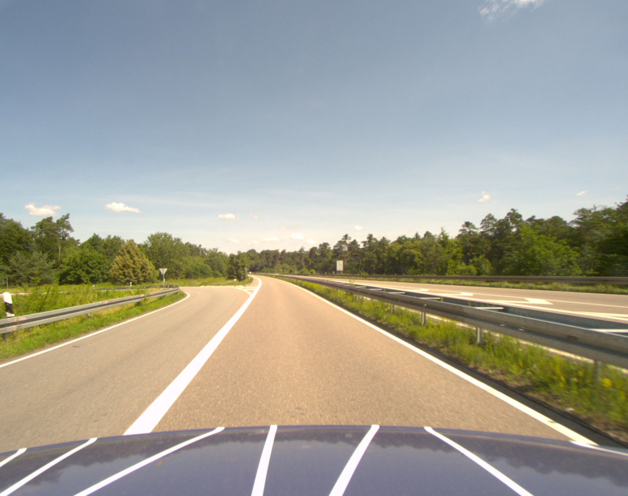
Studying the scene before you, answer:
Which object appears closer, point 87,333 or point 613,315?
point 87,333

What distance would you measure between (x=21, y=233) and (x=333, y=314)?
303ft

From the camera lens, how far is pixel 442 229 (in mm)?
36333

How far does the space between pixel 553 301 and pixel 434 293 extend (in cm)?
581

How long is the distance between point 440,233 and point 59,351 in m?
36.1

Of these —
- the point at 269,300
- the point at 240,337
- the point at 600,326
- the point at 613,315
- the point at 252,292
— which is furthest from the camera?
the point at 252,292

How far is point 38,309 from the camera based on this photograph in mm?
11019

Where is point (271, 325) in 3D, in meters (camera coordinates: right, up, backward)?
(-1.40, -2.44, -9.18)

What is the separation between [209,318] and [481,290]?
1704 cm

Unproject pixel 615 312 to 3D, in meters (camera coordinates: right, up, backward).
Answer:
(9.11, -2.03, -10.46)

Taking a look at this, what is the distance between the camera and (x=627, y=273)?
1799cm

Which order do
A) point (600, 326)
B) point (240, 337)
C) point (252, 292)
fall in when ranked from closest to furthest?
point (240, 337) < point (600, 326) < point (252, 292)

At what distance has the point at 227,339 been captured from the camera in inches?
285

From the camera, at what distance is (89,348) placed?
6.41 metres

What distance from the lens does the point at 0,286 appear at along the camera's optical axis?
180ft

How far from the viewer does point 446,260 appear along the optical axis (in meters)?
33.4

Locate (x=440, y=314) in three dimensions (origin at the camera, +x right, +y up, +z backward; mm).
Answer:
(2396, -1319, -6157)

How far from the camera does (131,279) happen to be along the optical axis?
4981 cm

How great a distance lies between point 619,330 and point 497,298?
727 cm

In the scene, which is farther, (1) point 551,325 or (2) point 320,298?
(2) point 320,298

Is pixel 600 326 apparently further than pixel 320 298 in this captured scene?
No

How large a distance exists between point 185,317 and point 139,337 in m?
3.62

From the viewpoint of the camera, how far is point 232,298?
64.3 ft
